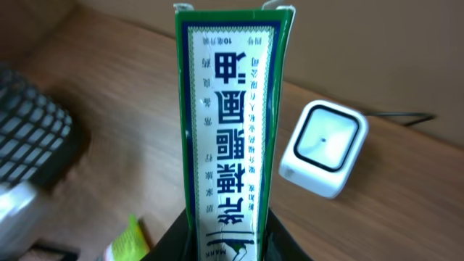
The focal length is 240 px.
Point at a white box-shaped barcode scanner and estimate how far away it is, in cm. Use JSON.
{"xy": [329, 134], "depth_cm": 33.3}
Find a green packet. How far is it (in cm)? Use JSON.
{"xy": [230, 40], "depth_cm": 6.0}
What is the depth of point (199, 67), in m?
0.06
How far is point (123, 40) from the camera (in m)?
0.60
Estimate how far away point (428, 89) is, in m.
0.32
